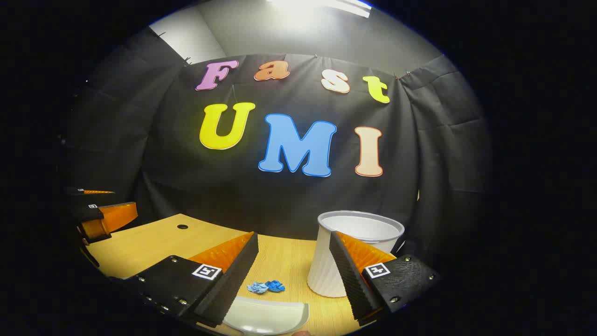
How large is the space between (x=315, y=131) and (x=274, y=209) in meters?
0.41

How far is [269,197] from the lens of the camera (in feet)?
2.05

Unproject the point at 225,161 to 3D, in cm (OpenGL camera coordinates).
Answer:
(-29.4, 10.3, -60.9)

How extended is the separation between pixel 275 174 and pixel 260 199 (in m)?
0.13

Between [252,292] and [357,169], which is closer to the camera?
[252,292]

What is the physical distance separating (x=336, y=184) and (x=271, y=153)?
311mm

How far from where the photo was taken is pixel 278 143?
0.61 metres

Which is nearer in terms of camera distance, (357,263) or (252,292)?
(357,263)

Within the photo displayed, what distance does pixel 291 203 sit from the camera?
2.068ft

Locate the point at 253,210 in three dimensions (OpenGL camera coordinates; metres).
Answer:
(-0.176, -0.134, -0.627)

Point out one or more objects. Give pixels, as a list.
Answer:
- white dustpan (267,316)
- desktop (153,241)

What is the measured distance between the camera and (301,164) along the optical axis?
0.63m

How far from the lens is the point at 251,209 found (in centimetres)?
62.7

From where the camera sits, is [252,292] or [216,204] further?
[216,204]

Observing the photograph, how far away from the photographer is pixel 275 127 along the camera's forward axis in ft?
1.99

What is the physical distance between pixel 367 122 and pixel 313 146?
30.7cm

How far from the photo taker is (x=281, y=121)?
0.61 m

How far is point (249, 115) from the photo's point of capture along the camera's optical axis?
1.980ft
